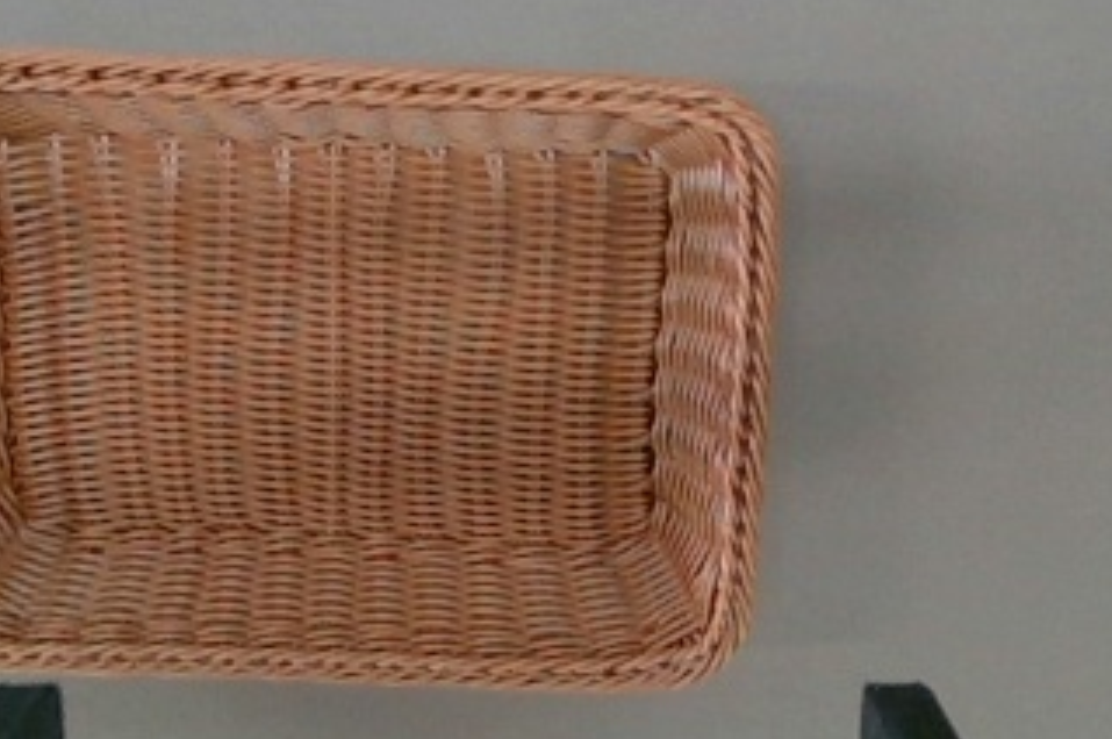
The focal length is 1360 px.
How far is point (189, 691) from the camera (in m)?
0.596
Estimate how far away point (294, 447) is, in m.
0.570
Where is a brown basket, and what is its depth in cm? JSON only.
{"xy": [266, 364], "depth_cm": 56.3}
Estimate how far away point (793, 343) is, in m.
0.568
